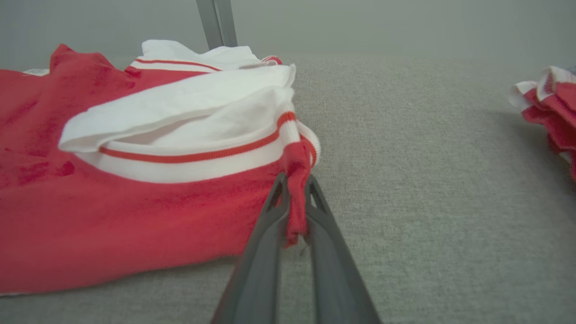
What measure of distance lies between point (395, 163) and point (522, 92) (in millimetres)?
124

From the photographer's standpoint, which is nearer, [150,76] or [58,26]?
[150,76]

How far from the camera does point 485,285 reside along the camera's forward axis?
0.336ft

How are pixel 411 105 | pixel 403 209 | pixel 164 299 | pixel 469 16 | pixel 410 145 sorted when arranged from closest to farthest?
1. pixel 164 299
2. pixel 403 209
3. pixel 410 145
4. pixel 411 105
5. pixel 469 16

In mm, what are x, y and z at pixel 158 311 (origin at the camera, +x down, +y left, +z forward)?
(68, 58, 98)

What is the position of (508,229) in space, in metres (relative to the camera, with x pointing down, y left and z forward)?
(0.039, -0.126, 0.121)

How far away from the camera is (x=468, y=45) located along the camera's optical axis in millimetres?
541

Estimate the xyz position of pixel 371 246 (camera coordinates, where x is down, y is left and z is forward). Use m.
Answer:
(0.045, -0.045, 0.115)

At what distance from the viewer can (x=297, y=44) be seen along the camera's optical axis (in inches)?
22.28

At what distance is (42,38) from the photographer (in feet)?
1.835

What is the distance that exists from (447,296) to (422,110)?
152mm

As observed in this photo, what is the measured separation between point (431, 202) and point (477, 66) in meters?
0.248

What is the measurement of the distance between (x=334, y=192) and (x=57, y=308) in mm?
152

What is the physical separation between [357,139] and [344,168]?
32 mm

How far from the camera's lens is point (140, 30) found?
0.550 m

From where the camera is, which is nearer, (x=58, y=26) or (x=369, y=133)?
(x=369, y=133)

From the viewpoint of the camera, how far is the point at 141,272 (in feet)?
0.354

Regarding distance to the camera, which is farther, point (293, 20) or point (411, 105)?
point (293, 20)

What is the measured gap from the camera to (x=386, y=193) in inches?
5.36

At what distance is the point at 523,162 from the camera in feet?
0.505

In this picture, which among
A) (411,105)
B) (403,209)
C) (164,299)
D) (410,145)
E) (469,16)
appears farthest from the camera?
(469,16)

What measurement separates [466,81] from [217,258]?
0.972 ft

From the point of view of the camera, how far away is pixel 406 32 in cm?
53.3
